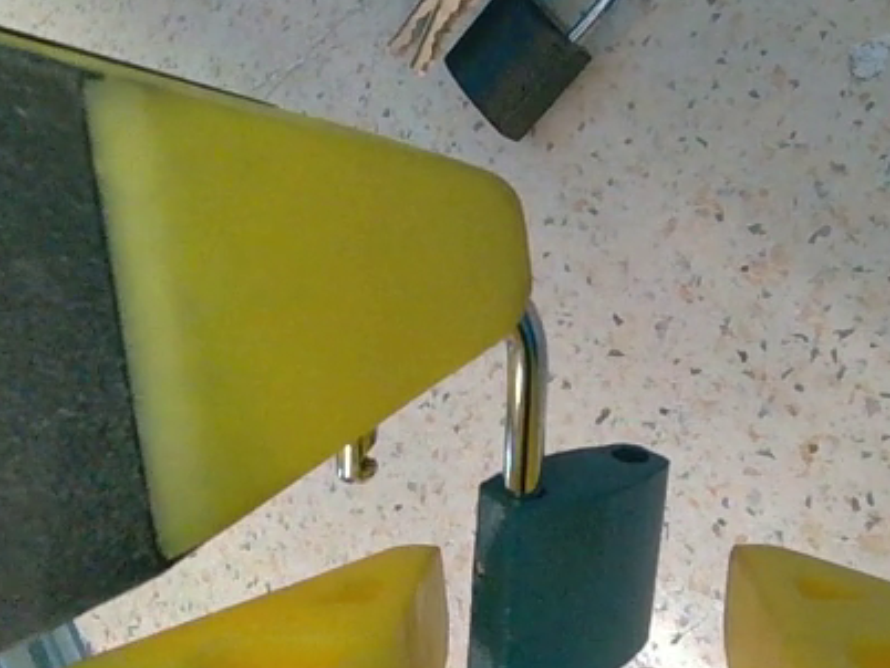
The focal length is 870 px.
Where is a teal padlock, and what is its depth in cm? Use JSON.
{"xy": [570, 551], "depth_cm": 8.8}
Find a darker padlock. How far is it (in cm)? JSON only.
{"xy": [521, 56], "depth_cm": 20.9}
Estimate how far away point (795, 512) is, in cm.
17.0
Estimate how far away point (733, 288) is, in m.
0.18
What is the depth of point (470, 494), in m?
0.21
